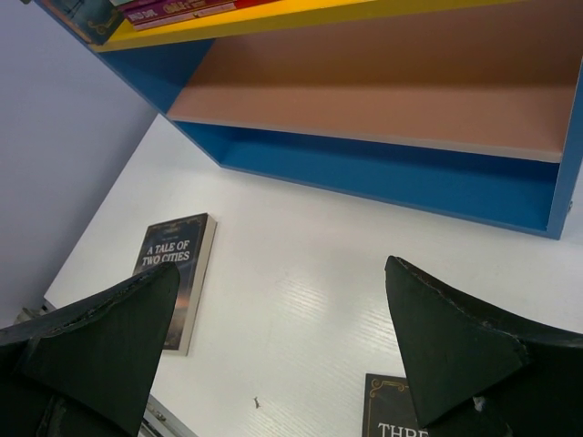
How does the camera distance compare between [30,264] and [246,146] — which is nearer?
[246,146]

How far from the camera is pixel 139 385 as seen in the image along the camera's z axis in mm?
111

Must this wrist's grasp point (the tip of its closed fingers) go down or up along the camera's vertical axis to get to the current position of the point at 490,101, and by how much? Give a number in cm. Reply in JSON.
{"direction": "up", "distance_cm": 11.5}

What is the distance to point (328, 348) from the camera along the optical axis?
40.4 cm

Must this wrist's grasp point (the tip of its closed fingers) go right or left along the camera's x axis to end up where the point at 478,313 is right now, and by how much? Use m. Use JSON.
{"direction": "right", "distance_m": 0.050}

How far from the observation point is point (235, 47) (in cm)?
51.5

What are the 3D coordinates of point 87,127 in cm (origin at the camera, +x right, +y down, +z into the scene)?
(-44.0, -20.2, 76.3)

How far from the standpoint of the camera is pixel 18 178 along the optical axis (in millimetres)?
687

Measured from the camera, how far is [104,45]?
15.97 inches

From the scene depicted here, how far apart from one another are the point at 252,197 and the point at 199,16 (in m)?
0.301

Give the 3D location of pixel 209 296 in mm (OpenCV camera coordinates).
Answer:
(-122, 109, 521)

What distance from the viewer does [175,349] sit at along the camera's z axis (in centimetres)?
47.9

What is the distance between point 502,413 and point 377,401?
317 millimetres

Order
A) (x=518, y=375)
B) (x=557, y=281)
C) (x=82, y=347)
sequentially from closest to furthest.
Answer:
(x=518, y=375) → (x=82, y=347) → (x=557, y=281)

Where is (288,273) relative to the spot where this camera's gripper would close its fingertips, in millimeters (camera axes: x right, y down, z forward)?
(-1, 50, 326)

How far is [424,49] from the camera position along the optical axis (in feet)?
1.119

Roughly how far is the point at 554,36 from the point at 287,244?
0.353m

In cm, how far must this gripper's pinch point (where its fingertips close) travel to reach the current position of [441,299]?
6.9

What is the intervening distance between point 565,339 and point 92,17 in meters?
0.480

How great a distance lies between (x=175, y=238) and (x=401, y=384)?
398 millimetres

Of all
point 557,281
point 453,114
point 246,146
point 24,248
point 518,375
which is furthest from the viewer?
point 24,248

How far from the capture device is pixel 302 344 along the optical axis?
16.57 inches

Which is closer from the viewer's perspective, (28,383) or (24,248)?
(28,383)

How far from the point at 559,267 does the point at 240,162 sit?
0.457 metres

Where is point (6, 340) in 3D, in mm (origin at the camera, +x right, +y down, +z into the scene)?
(-55, 23, 68)

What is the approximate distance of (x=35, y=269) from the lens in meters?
0.743

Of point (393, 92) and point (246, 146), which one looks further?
point (246, 146)
